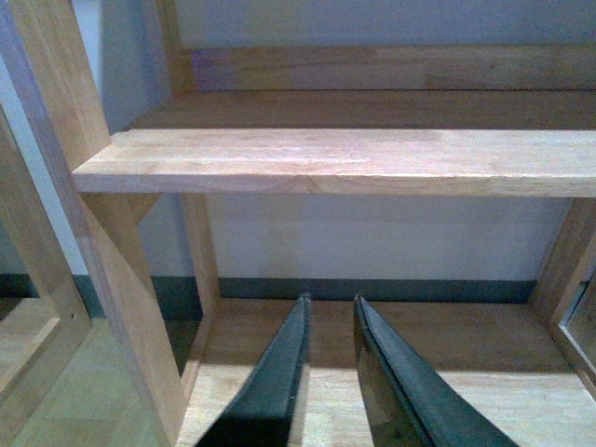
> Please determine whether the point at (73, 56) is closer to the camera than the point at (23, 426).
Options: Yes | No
Yes
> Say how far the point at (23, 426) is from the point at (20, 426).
0.4 cm
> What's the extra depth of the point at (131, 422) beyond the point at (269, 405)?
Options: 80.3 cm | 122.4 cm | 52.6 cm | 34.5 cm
52.6 cm
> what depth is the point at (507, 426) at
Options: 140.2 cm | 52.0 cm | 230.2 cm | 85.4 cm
52.0 cm
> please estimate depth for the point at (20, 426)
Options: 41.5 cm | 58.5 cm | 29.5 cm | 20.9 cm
58.5 cm
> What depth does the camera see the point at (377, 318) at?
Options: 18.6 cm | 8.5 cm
8.5 cm
